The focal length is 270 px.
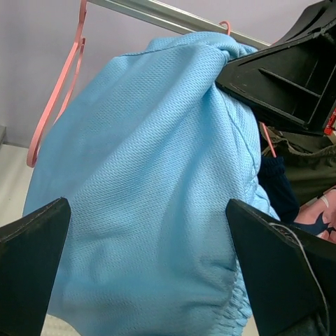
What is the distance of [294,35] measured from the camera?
8.39 inches

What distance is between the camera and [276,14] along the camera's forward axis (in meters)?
0.73

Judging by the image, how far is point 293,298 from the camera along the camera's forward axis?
0.277 feet

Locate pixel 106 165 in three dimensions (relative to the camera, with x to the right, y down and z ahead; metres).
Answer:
(-0.034, -0.001, 0.147)

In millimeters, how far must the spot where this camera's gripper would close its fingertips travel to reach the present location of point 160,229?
20

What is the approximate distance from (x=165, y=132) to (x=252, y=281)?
87 mm

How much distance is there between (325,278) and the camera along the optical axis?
0.07m

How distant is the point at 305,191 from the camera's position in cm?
69.8

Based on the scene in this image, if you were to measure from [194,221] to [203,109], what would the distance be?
7.0 centimetres

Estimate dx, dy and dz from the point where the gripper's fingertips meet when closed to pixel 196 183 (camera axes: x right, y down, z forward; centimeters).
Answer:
(2.7, -1.2, 0.9)

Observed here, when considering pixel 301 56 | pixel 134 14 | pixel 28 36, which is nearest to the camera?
pixel 301 56

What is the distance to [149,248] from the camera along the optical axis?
0.16 meters

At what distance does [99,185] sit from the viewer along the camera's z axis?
0.15 m

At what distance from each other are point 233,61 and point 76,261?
161mm

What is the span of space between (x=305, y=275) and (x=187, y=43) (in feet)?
0.49

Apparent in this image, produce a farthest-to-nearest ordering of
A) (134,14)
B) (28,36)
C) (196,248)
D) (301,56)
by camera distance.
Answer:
(28,36), (134,14), (301,56), (196,248)

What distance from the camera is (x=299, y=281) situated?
3.20 inches

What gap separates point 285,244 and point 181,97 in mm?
99

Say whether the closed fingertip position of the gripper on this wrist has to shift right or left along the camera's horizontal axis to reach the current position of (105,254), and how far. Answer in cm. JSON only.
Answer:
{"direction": "left", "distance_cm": 2.6}

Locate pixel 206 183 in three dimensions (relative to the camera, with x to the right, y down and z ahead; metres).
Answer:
(0.022, 0.009, 0.157)

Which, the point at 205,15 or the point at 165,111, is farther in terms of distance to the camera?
the point at 205,15

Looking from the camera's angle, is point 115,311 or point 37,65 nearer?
point 115,311

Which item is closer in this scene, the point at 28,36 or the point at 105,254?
the point at 105,254

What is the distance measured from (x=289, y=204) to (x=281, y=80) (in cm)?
32.5

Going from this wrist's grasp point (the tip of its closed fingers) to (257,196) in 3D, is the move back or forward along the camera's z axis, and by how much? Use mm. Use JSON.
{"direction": "forward", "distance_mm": 22}

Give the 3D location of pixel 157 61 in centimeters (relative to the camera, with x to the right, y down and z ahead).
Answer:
(-0.7, -6.8, 17.6)

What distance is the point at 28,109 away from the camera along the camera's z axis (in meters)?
0.77
